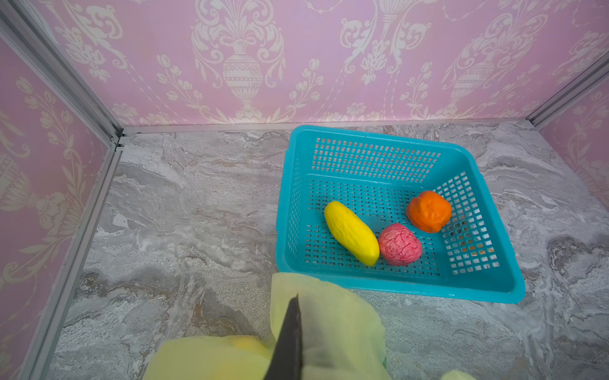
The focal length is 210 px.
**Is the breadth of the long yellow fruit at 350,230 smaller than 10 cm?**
Yes.

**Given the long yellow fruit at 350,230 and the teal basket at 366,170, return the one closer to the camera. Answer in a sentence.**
The long yellow fruit is nearer the lens.

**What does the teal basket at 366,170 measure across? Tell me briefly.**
Around 35.8 cm across.

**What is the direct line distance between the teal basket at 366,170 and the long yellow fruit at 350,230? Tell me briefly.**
Roughly 15.3 cm.

